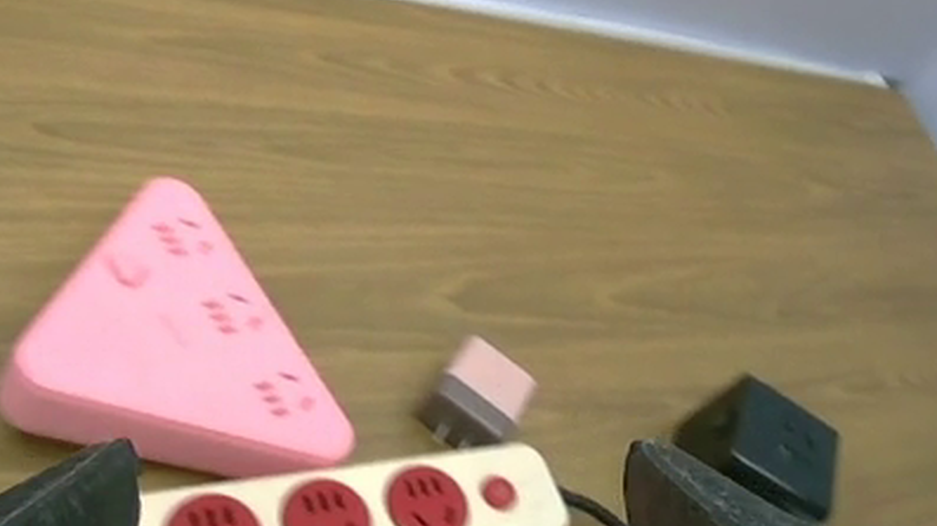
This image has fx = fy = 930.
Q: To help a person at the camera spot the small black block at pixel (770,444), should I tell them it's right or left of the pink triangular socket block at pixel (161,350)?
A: right
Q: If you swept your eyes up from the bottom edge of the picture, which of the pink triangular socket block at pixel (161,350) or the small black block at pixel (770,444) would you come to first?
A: the small black block
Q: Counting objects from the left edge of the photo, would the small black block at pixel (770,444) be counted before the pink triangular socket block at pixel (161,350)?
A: no
